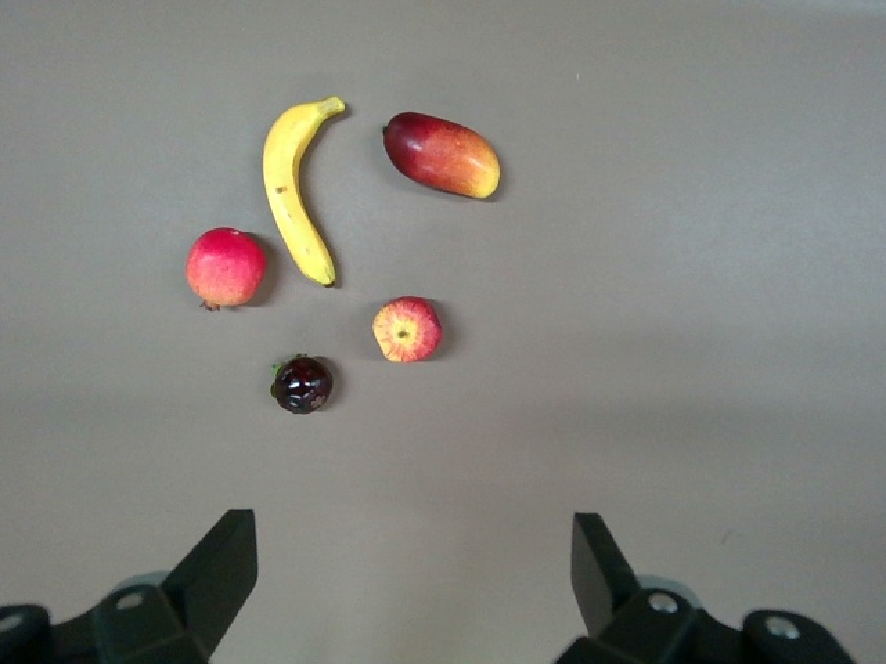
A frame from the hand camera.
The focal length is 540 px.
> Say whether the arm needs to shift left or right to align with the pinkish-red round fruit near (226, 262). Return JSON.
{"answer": "left"}
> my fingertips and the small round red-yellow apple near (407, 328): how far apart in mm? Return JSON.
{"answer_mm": 367}
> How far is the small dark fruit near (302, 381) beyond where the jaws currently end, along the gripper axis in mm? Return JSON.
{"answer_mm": 388}
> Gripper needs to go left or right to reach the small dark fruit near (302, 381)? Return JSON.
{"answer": "left"}
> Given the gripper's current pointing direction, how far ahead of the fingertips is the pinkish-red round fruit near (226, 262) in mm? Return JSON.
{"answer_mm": 372}
